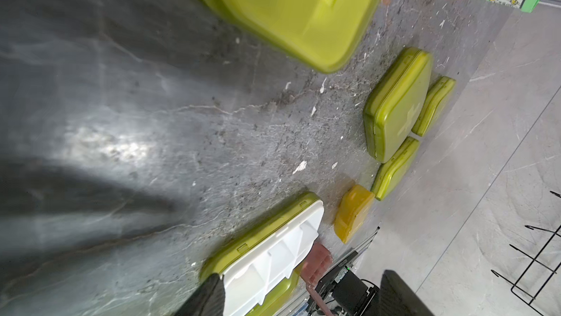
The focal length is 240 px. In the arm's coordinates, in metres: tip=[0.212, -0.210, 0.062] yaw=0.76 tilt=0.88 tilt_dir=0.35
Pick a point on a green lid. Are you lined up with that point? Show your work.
Green lid: pixel (396, 99)
Spot straight below the gripper: (227, 211)
Gap right in the image ≈ 0.131 m
Gap up in the image ≈ 0.008 m
Image right, in the arm's axes = (cos(yaw), sin(yaw)) = (cos(0.76), sin(0.76)) = (0.725, 0.689)
Image up, in the arm's axes = (-sin(yaw), cos(yaw)) = (-0.689, 0.725)
Move = gap right · image right + gap up · image up = 0.131 · (0.725, 0.689) + 0.008 · (-0.689, 0.725) = (0.089, 0.096) m
Goal = tip + move = (0.212, -0.210) + (0.089, 0.096) = (0.301, -0.114) m
Distance to move = √(0.089² + 0.096²) = 0.131 m
Lined up (within 0.02 m)? 0.131 ≥ 0.02, so no
